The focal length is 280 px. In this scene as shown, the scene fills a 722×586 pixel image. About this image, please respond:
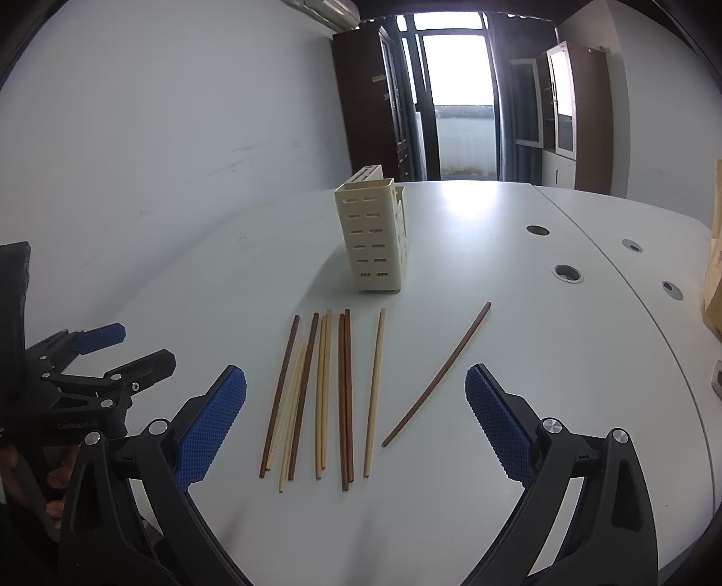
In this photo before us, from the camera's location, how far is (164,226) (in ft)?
2.458

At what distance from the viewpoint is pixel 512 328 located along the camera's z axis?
1.059ft

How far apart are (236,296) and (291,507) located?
1.315ft

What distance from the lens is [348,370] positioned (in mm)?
313

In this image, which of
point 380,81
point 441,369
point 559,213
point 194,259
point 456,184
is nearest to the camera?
point 441,369

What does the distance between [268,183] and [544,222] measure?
122.8 cm

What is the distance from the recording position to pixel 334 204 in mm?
878

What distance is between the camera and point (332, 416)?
266 mm

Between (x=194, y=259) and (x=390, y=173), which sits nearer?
(x=194, y=259)

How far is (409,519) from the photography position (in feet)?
0.551

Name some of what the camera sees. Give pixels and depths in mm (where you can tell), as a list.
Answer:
- cream slotted holder (375, 239): 378 mm
- tan bag (715, 271)
- lone dark chopstick (439, 375): 288 mm
- single pale chopstick (375, 392): 282 mm

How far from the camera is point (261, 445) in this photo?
24.2 centimetres

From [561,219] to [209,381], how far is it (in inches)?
33.14

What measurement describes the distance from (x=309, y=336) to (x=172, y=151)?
890 mm

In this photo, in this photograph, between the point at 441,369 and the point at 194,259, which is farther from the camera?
the point at 194,259

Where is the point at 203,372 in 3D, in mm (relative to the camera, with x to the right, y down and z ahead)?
(-226, 110, 340)

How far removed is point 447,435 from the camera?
228mm

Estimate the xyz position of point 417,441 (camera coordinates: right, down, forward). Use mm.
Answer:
(52, 135, 229)
